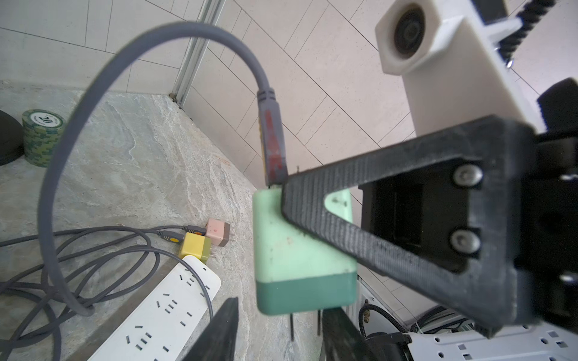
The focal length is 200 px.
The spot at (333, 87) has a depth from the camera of 50.1 centimeters.
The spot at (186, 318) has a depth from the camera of 25.8 centimeters.
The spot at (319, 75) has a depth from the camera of 50.3 centimeters.
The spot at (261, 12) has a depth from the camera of 50.2 centimeters.
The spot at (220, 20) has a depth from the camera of 54.1 centimeters.
